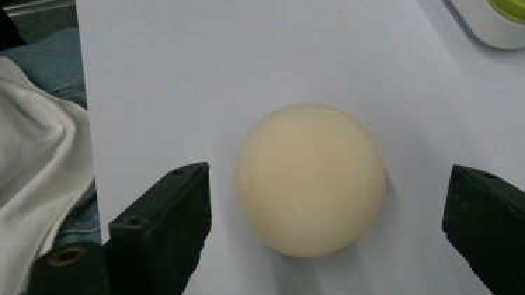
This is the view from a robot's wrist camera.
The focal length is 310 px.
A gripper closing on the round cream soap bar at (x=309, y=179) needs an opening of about 63 mm.
